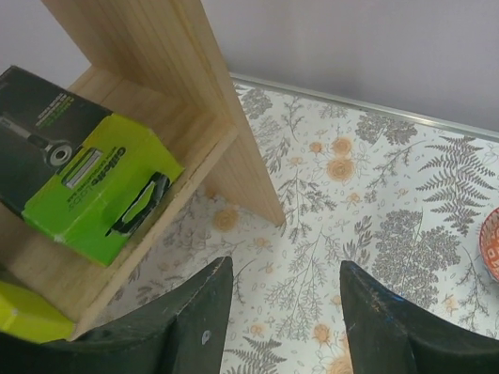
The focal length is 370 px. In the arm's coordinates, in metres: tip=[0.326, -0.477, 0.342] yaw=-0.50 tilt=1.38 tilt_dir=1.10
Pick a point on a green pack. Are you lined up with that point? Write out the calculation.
Green pack: at (84, 172)
Spot straight below the gripper: (328, 369)
Offset right in the picture ≈ -0.152 m
Offset up in the picture ≈ 0.098 m
Picture right, in the arm's axes = (cos(yaw), sin(yaw)) = (cos(-0.50), sin(-0.50)) = (0.878, -0.479)
Picture up, in the arm's axes = (-sin(yaw), cos(yaw)) = (0.479, 0.878)
Move = offset right * picture right + offset up * picture up = -0.152 * (0.878, -0.479) + 0.098 * (0.479, 0.878) = (-0.087, 0.159) m
Goal = tip + move = (0.326, -0.477) + (-0.087, 0.159) = (0.239, -0.318) m
Distance to move = sqrt((-0.087)^2 + 0.159^2) = 0.181 m
Lined up (within 0.02 m)? 0.181 >= 0.02, so no
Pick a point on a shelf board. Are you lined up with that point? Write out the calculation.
Shelf board: at (80, 286)
Spot straight below the gripper: (328, 369)
Offset right in the picture ≈ -0.173 m
Offset up in the picture ≈ 0.034 m
Picture right, in the arm's axes = (cos(yaw), sin(yaw)) = (cos(-0.50), sin(-0.50)) = (0.878, -0.479)
Picture up, in the arm's axes = (-sin(yaw), cos(yaw)) = (0.479, 0.878)
Move = offset right * picture right + offset up * picture up = -0.173 * (0.878, -0.479) + 0.034 * (0.479, 0.878) = (-0.136, 0.113) m
Goal = tip + move = (0.326, -0.477) + (-0.136, 0.113) = (0.190, -0.364) m
Distance to move = sqrt((-0.136)^2 + 0.113^2) = 0.177 m
Lined up (within 0.02 m)? 0.177 >= 0.02, so no
